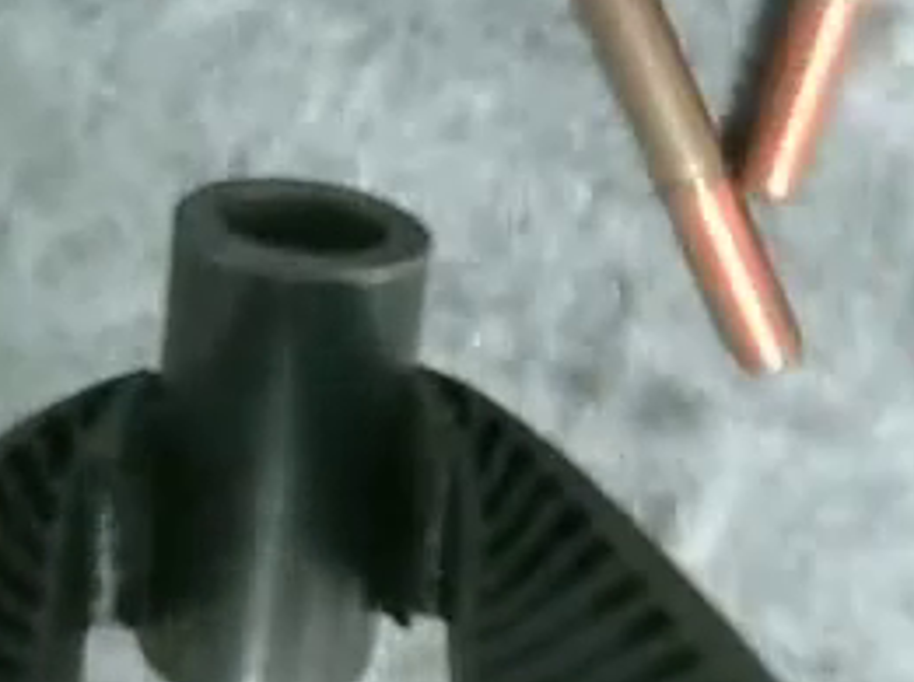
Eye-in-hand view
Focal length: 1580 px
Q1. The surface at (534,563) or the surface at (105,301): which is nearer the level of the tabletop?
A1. the surface at (105,301)

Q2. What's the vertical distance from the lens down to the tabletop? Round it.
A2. 21 centimeters

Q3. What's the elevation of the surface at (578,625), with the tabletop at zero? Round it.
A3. 12 centimeters

